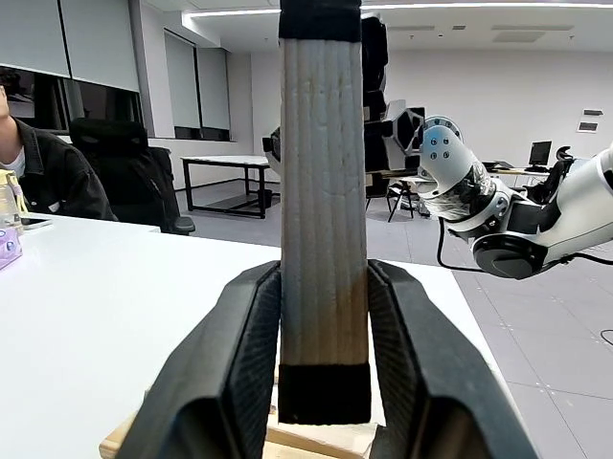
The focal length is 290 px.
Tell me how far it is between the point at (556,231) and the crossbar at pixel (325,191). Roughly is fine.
About 10 inches
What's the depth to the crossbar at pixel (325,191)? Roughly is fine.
About 4 inches
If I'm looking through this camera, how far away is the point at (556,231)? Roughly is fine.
About 10 inches
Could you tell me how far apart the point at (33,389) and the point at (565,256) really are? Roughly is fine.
About 21 inches
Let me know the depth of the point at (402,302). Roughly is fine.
About 3 inches
